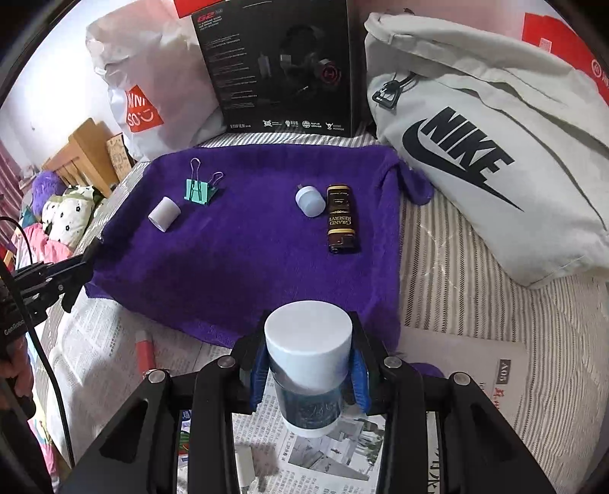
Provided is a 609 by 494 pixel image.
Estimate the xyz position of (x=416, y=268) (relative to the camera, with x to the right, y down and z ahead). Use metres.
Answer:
(0.094, 0.008, 0.191)

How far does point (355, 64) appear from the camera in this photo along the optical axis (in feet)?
0.683

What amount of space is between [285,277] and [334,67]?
254 millimetres

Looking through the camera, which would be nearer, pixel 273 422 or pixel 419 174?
pixel 273 422

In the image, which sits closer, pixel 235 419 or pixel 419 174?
pixel 235 419

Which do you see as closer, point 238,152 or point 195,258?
point 195,258

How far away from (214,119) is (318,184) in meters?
0.247

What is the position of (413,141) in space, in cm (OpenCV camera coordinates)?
(11.1, -12.4, 20.8)

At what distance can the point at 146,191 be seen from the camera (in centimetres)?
26.6

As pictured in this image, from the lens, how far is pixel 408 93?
19.2cm

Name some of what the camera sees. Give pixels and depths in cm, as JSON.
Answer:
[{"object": "red tube", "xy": [144, 353], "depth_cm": 16.1}, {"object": "blue-and-white jar", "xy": [308, 353], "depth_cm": 8.2}]

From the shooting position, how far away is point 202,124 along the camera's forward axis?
1.041ft

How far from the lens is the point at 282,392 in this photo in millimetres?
94

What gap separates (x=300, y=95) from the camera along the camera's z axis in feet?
0.860

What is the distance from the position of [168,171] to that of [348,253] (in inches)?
11.13

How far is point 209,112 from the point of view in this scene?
309 mm

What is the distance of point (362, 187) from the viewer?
0.226 m

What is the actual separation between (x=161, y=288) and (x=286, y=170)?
7.37 inches
